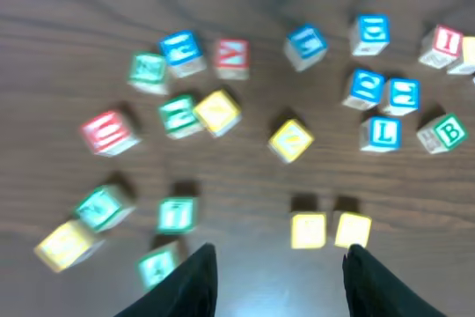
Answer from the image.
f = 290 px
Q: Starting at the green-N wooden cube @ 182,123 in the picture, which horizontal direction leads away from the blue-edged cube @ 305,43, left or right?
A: left
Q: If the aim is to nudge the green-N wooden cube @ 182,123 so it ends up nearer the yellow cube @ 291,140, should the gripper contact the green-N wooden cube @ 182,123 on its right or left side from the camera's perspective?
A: left
